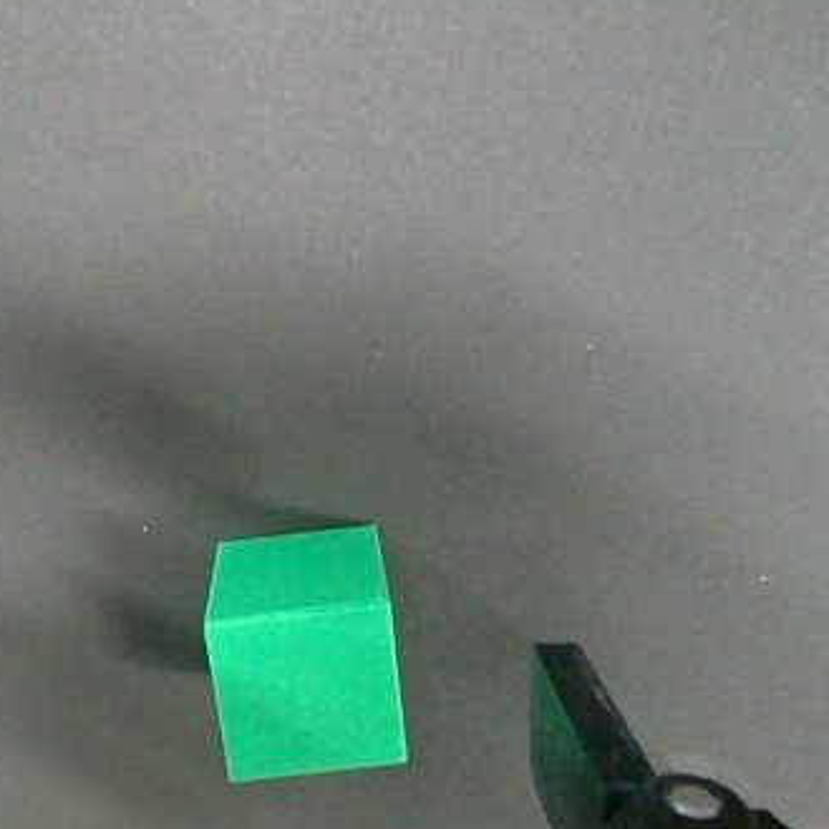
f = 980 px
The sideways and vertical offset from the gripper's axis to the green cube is 0.8 cm to the right and 1.3 cm up.
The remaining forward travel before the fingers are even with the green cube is 1.1 cm.
